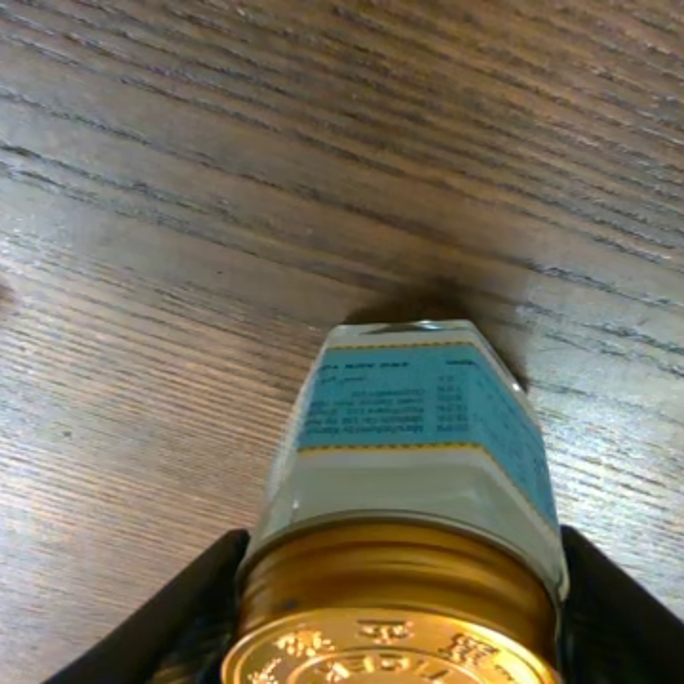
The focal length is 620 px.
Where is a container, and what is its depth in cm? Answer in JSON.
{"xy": [407, 578], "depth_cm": 6.4}
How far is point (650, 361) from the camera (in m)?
0.103
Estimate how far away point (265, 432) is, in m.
0.117
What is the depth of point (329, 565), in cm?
6.6
